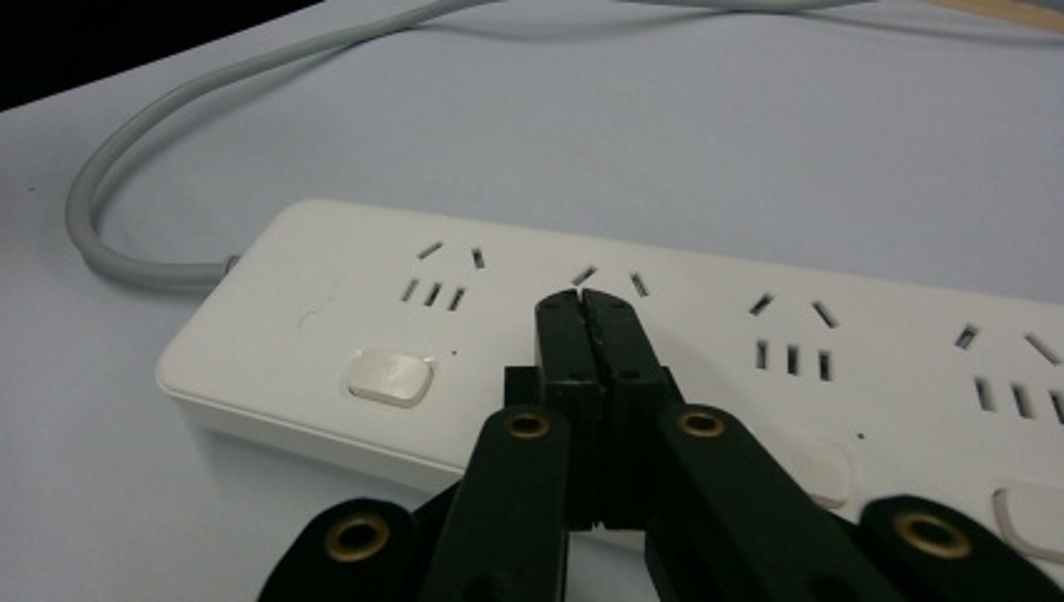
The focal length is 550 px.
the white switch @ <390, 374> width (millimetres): 12
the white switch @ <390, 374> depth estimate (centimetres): 11.8
